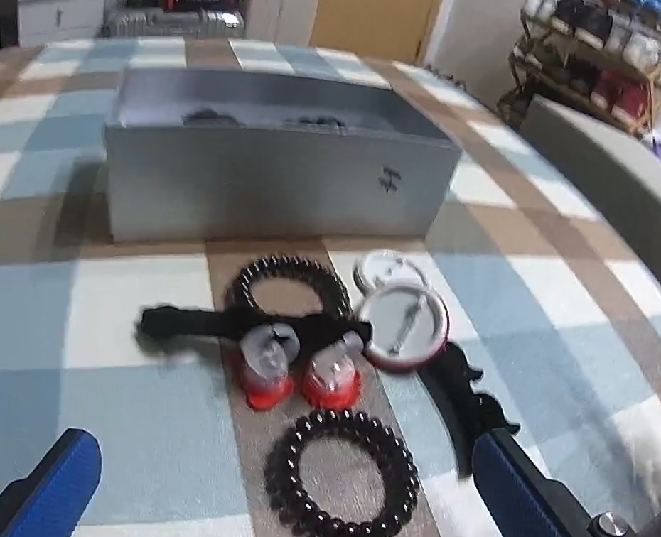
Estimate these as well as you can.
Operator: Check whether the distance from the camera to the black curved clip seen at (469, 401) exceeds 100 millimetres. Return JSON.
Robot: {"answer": true}
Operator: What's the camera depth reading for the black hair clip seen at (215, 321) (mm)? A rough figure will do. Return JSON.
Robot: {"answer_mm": 159}
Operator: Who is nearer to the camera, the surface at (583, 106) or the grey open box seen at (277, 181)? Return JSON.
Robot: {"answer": "grey open box seen at (277, 181)"}
